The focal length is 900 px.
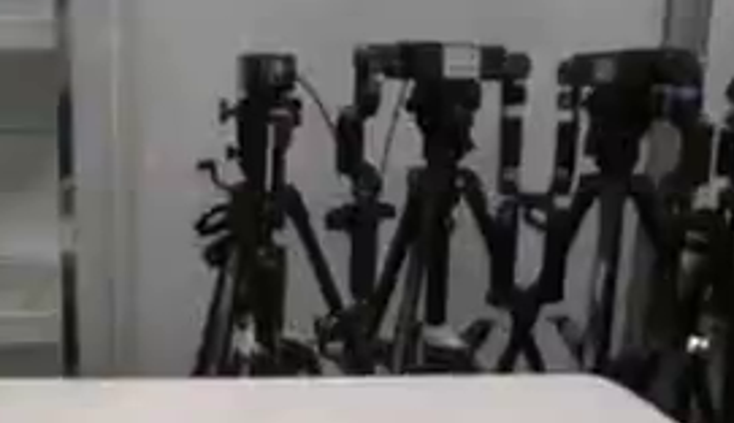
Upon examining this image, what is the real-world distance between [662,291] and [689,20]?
0.771m

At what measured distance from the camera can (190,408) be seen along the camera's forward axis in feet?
1.979

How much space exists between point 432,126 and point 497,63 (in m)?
0.135

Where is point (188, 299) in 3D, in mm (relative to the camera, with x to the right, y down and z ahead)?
(-343, 167, 1679)

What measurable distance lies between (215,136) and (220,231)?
332 millimetres

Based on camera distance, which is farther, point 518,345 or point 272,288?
point 518,345

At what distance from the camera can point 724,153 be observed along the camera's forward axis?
1583 mm

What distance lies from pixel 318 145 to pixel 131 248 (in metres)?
0.398

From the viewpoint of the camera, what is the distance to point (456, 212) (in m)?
1.437

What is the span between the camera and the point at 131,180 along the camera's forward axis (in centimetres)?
163.4

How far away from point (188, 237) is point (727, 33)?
111.5 cm

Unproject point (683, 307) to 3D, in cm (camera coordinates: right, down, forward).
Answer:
(43.3, 13.7, 130.3)

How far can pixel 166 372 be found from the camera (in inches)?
65.86

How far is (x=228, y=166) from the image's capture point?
1643 mm

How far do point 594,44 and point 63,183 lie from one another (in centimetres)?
119.6

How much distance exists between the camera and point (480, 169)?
5.637 ft

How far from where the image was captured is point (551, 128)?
1.787 metres

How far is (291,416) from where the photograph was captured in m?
0.602

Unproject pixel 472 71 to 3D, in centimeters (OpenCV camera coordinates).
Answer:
(14.5, -19.6, 135.5)
